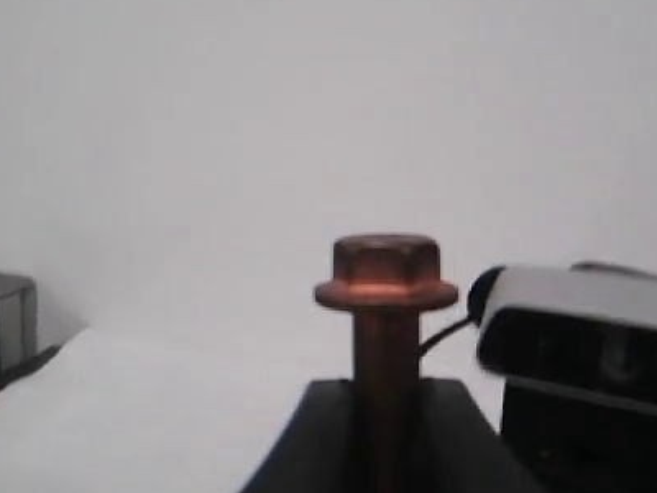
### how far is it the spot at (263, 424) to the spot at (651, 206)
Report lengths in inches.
14.1 inches

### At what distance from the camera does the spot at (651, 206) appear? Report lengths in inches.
25.4 inches

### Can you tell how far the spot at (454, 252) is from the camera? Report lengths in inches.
27.4 inches

